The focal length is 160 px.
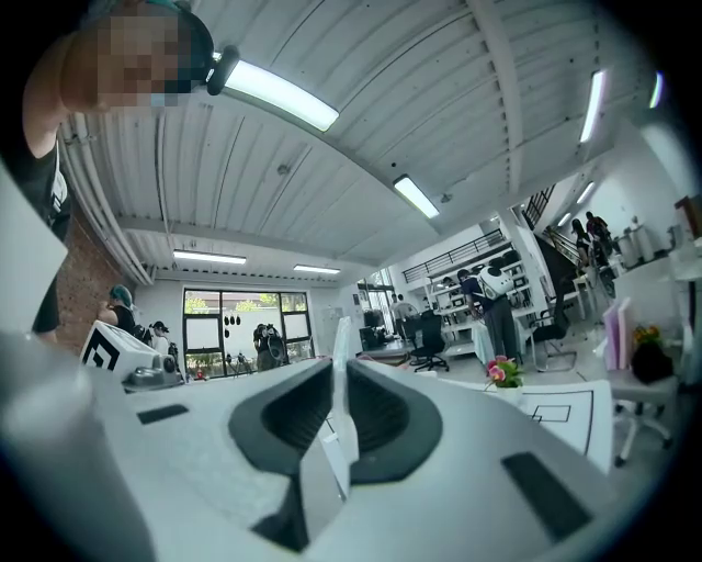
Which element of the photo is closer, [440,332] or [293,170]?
[293,170]

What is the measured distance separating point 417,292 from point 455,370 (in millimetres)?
2455

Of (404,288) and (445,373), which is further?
(404,288)

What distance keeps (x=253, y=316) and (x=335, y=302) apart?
224.6 centimetres

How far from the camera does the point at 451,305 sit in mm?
2869

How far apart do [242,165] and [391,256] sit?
11.837 ft

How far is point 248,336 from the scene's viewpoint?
12.178 ft

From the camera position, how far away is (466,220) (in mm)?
2888

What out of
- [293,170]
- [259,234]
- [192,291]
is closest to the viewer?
[293,170]

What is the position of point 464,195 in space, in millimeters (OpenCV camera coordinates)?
(2056, -1476, 2334)

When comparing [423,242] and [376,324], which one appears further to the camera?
[376,324]

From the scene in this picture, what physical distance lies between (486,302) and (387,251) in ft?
8.54

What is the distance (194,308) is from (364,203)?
4366mm

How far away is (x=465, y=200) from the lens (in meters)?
2.44

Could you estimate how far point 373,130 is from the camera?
51.31 inches

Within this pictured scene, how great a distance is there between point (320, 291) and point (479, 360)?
4.04 m

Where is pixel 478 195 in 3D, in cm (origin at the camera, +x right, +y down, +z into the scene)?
(240.7, -154.2, 233.8)

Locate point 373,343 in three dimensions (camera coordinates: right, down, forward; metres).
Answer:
(0.754, 1.707, 4.365)

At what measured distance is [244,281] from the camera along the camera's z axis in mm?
3779

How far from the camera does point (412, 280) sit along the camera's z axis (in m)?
4.31

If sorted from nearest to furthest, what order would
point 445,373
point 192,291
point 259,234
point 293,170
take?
point 293,170 < point 445,373 < point 259,234 < point 192,291

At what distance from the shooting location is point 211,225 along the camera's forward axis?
203.4 centimetres

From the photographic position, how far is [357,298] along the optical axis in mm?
4852
